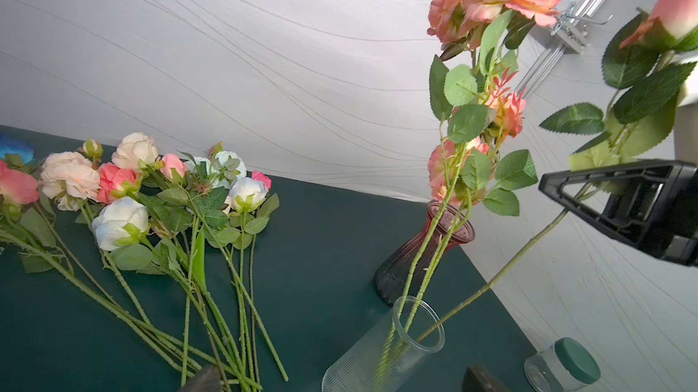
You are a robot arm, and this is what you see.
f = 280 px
(1) Longest side of the green-lidded jar near (563, 367) — how long?
A) 13 cm
B) 28 cm
Solution: A
(2) depth of the green-lidded jar near (563, 367)
A) 259 cm
B) 56 cm
C) 120 cm
D) 26 cm
Solution: B
